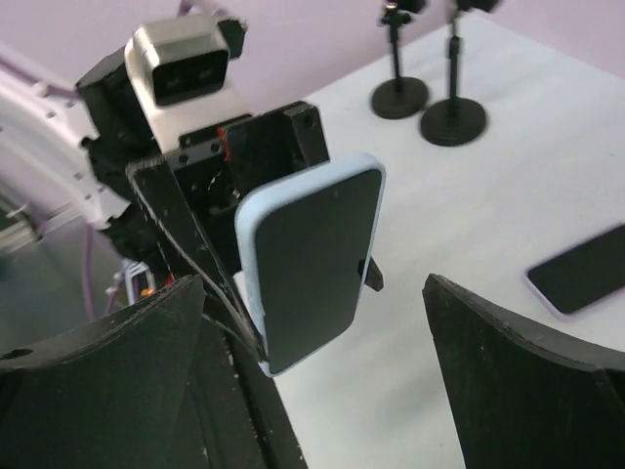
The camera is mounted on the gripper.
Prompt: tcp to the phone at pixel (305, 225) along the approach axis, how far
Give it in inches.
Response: Roughly 1.2 inches.

